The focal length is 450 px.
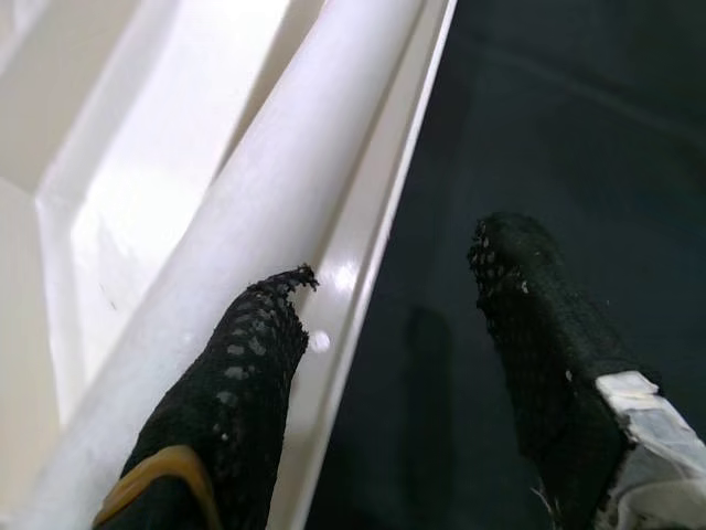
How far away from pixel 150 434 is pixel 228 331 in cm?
1.9

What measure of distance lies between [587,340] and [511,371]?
0.017 m

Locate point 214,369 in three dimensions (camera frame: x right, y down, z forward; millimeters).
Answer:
(-21, 17, 66)

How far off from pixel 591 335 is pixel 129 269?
166mm

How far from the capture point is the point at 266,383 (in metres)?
0.069

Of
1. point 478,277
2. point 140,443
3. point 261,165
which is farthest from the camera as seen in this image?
point 261,165

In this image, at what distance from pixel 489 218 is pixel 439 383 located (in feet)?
0.216

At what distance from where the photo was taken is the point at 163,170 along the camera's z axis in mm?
187

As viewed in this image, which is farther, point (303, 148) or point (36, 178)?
point (36, 178)

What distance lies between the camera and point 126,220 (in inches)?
7.19

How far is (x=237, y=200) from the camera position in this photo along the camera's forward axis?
12.2cm

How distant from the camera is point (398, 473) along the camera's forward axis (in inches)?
5.02

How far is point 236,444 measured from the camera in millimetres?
61

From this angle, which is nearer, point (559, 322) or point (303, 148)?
point (559, 322)

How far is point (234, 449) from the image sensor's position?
0.199 feet

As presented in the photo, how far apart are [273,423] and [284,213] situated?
0.214ft

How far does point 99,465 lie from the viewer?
0.090 m

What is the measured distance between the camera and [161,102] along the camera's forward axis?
0.639ft

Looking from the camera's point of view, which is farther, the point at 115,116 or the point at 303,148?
the point at 115,116

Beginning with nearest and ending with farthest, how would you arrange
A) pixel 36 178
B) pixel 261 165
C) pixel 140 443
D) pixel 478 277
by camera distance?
pixel 140 443
pixel 478 277
pixel 261 165
pixel 36 178

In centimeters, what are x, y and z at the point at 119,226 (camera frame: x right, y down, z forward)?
(-9.5, -1.2, 18.2)

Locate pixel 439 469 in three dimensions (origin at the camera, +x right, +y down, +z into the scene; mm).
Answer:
(26, 62, 129)
